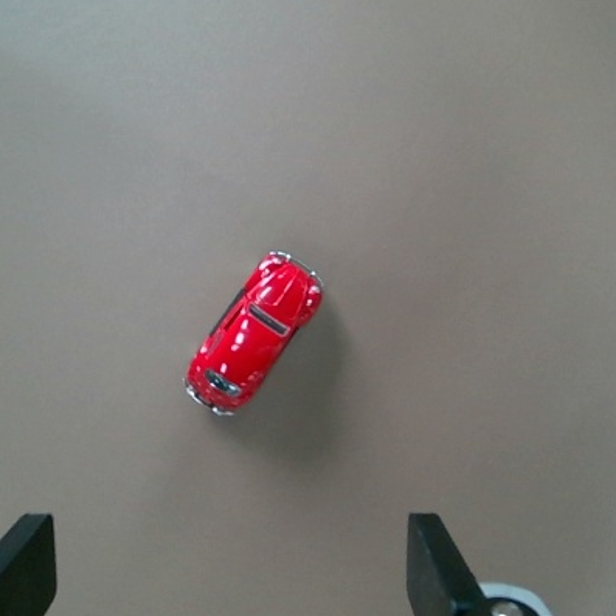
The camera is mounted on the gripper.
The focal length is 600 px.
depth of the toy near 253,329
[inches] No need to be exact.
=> 14 in
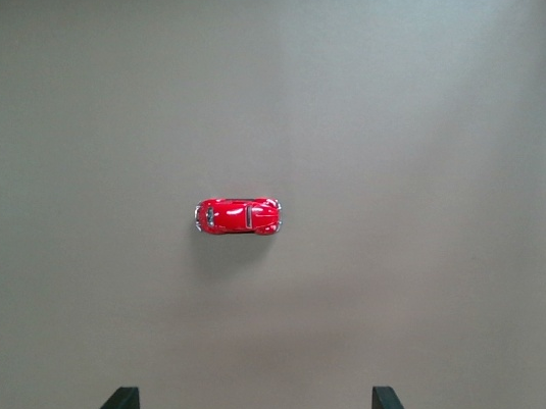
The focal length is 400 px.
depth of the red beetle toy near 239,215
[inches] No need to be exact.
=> 19 in
